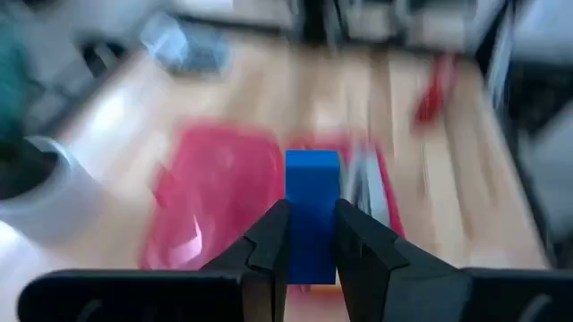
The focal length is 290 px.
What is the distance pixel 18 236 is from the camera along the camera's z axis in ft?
1.172

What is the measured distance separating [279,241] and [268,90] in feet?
1.639

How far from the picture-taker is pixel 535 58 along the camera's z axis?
599 millimetres

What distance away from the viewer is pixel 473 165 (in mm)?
448

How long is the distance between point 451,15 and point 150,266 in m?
0.833

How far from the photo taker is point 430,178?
43.1cm

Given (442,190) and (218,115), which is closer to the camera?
(442,190)

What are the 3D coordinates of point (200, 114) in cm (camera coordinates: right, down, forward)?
(-15.3, -8.6, 50.1)

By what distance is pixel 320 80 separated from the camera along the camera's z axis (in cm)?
56.8

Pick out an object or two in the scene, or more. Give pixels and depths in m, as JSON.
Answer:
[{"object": "tiny blue eraser", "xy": [312, 210], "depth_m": 0.096}]

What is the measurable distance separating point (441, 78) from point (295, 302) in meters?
0.440

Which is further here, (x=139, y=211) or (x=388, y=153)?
(x=388, y=153)

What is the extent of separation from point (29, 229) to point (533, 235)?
0.631 metres

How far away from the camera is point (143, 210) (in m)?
0.385

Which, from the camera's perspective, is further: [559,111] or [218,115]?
[559,111]

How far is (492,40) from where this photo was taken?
58.0cm

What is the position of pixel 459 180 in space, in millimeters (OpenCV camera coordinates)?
(256, 25, 430)

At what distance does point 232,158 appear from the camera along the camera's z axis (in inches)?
17.22
